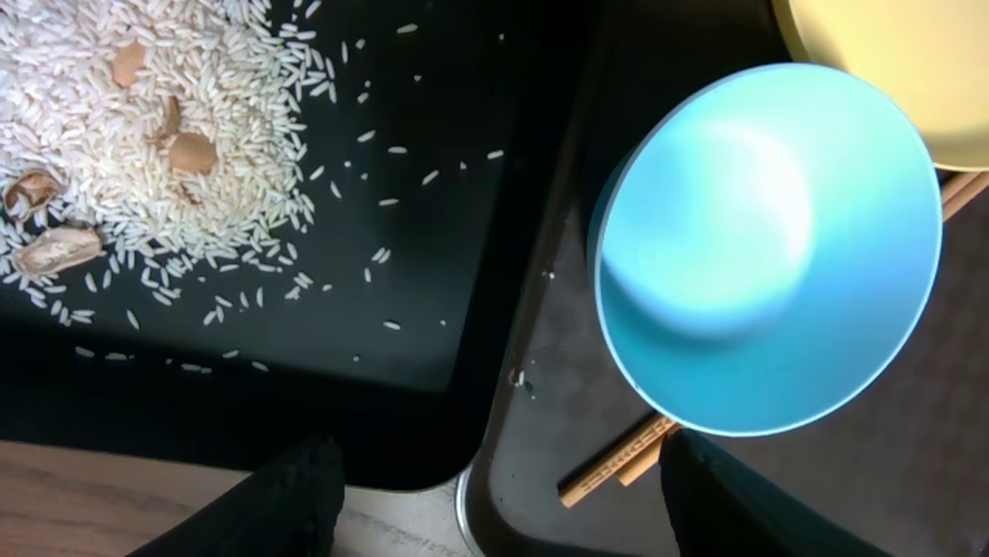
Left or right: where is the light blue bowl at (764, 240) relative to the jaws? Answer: right
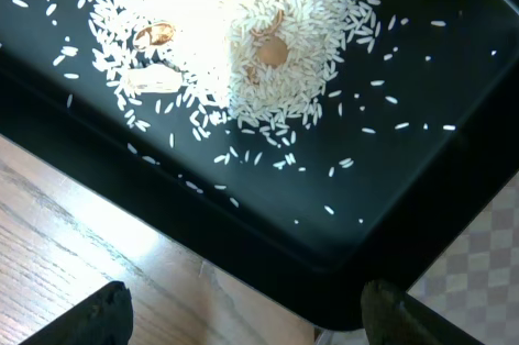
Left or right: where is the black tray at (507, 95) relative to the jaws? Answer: right
